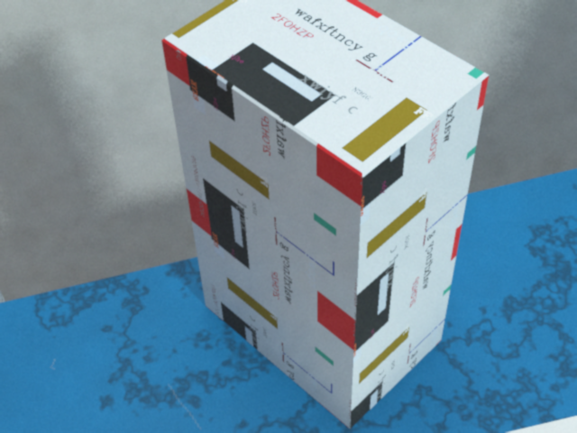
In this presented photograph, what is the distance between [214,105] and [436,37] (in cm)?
47.8

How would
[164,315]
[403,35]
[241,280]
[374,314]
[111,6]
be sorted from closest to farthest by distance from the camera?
1. [403,35]
2. [374,314]
3. [241,280]
4. [164,315]
5. [111,6]

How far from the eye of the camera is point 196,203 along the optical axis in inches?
15.31

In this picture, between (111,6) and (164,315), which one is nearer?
(164,315)

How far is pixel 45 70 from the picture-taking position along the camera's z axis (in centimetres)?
68.9

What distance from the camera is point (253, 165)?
13.09 inches

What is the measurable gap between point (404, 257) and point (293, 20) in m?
0.094

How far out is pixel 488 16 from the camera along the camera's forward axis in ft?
2.520

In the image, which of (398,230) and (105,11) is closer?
(398,230)

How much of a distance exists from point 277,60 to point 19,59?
0.408 meters

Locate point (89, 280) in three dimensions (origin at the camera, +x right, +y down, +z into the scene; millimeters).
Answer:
(-185, 59, 882)

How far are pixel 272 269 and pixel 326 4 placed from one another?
0.104 meters

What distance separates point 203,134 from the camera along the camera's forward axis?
0.347 meters

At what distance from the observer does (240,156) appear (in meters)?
0.336

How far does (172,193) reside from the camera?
824mm

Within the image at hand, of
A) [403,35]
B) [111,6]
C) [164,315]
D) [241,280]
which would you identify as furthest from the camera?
[111,6]

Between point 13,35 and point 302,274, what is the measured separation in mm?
391

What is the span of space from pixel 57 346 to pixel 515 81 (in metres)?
0.531

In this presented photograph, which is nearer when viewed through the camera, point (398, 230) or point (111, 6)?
point (398, 230)

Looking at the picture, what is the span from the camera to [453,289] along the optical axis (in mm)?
457

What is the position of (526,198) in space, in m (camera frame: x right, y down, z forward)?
(0.124, -0.010, 0.492)

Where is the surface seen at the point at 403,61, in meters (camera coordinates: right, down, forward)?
(0.038, -0.052, 0.317)

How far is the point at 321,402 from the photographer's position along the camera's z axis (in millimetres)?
417
